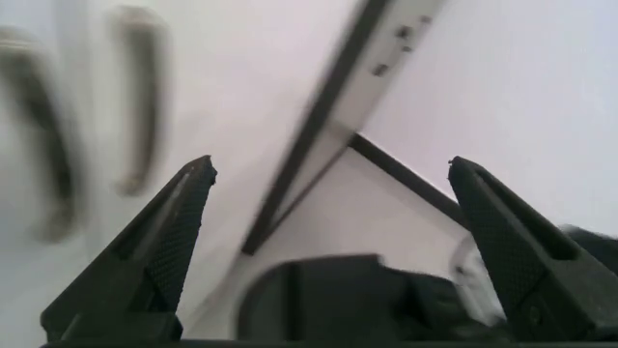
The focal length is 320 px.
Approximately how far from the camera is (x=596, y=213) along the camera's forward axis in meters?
0.889

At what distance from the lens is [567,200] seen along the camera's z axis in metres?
0.901

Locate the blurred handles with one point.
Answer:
(140, 97)
